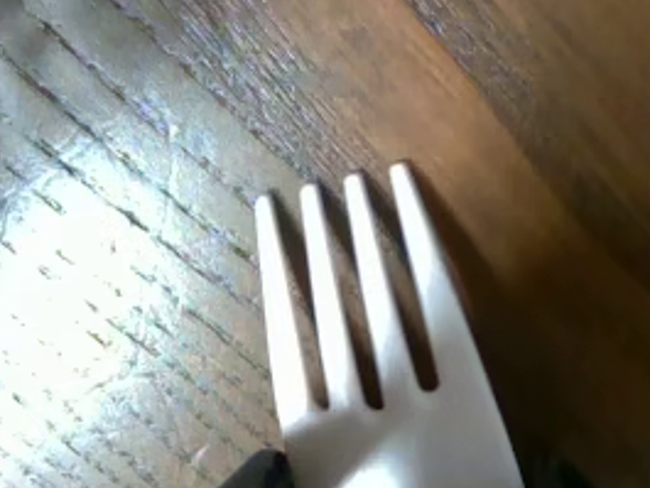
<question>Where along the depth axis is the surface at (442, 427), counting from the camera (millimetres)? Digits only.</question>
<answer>89</answer>
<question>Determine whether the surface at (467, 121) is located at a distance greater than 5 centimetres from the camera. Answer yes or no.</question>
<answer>yes</answer>
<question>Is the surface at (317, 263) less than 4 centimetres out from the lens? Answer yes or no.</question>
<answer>no</answer>
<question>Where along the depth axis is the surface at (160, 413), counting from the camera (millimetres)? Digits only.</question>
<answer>104</answer>
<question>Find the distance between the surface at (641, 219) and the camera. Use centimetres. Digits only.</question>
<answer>8.4</answer>
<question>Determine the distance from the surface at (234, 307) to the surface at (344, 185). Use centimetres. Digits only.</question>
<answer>2.1</answer>
